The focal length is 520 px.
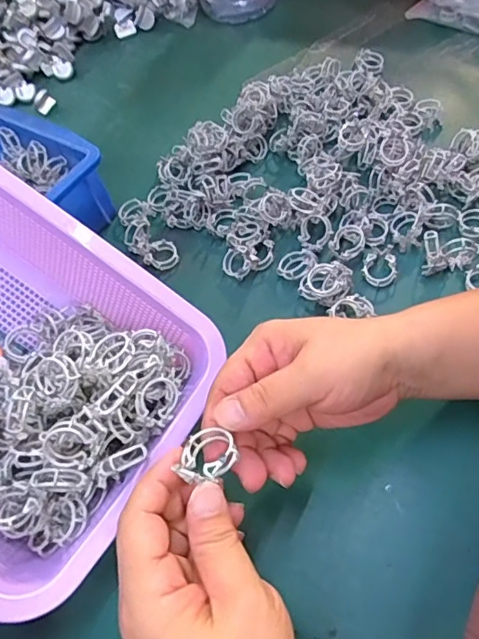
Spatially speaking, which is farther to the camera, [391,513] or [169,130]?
[169,130]

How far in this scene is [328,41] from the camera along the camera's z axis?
1.901 feet

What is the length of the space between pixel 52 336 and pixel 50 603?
0.516 ft

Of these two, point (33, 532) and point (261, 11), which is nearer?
point (33, 532)

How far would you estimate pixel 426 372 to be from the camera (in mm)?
280

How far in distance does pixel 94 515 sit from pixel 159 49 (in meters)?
0.549

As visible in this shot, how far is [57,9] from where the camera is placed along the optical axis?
0.642 m

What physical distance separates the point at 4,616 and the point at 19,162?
0.369m

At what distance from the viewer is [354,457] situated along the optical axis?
333mm

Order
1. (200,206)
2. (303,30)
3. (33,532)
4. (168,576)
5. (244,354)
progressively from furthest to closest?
(303,30) > (200,206) > (33,532) > (244,354) > (168,576)

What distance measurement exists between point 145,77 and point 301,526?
1.713ft

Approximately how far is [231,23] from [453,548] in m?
0.617

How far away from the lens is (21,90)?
24.09 inches

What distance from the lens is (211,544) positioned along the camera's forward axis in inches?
9.17

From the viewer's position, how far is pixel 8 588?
278 mm

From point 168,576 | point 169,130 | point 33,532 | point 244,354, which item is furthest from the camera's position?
point 169,130

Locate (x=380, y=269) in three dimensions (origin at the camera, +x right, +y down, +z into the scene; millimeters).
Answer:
(113, -40, 404)

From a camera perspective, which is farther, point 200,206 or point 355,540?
point 200,206

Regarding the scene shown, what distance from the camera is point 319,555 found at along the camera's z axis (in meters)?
0.308

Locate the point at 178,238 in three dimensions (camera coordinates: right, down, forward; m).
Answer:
(-0.053, -0.072, 0.460)

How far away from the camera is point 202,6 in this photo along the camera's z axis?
637 mm

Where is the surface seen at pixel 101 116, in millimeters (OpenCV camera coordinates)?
(-153, -228, 578)
